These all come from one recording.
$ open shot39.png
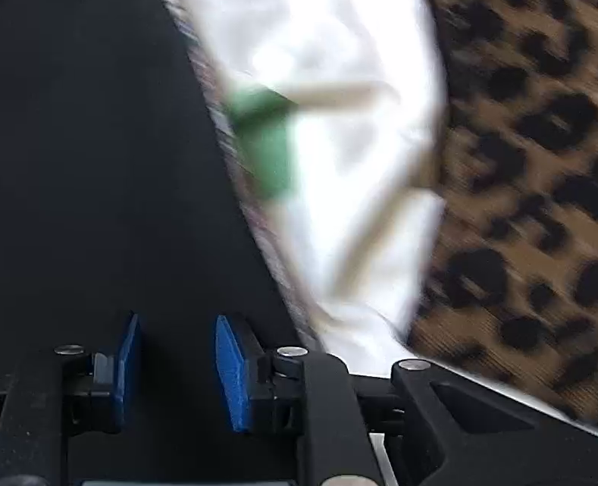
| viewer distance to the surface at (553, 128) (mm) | 172 |
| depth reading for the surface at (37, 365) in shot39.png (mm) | 85 |
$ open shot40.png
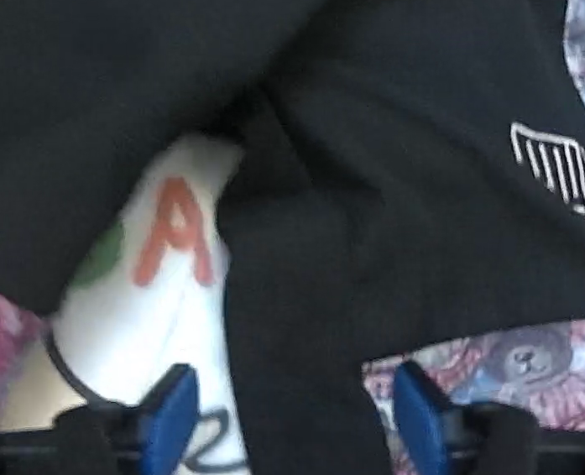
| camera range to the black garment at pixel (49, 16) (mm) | 200 |
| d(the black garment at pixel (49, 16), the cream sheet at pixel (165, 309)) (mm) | 114 |
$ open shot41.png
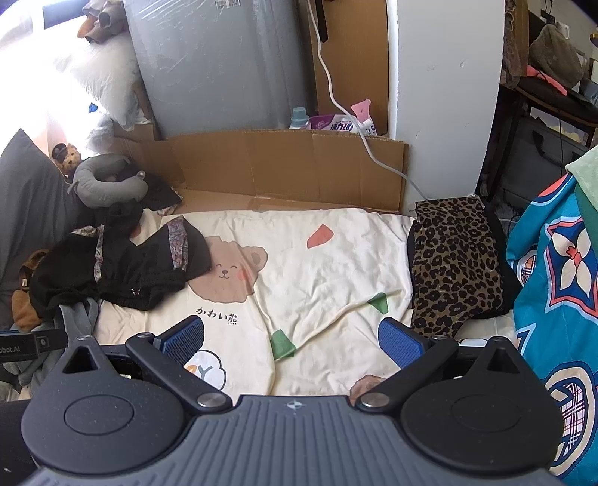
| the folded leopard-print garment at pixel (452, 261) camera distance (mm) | 497 |
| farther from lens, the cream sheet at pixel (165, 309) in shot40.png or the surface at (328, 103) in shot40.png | surface at (328, 103) in shot40.png |
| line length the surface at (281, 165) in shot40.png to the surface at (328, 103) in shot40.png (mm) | 48 |
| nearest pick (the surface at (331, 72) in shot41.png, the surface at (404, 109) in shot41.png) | surface at (404, 109) in shot41.png |
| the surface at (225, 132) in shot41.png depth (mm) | 743 |
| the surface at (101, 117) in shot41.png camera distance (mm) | 701 |
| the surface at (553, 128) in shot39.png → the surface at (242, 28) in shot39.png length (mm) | 142 |
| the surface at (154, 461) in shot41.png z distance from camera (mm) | 35 |
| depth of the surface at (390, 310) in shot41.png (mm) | 528 |
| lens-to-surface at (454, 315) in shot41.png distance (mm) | 456 |
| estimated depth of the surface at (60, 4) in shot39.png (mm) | 224 |
